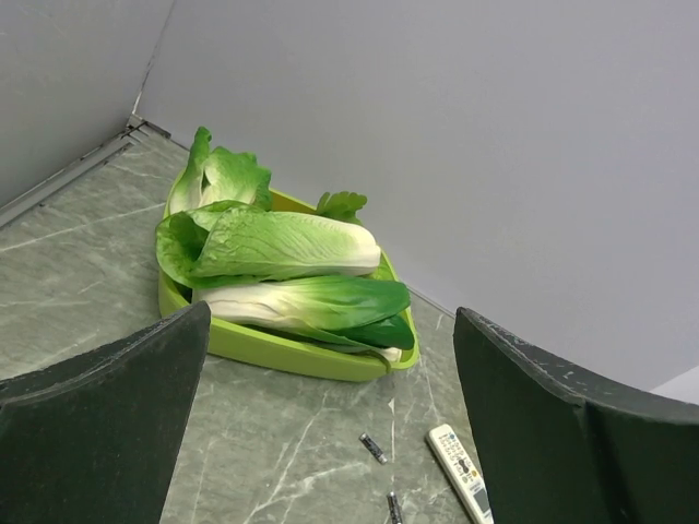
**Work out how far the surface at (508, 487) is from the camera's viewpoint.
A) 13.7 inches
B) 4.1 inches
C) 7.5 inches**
B

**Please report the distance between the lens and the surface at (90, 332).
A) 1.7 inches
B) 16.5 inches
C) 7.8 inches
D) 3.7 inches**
B

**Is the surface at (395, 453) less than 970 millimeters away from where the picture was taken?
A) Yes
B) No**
A

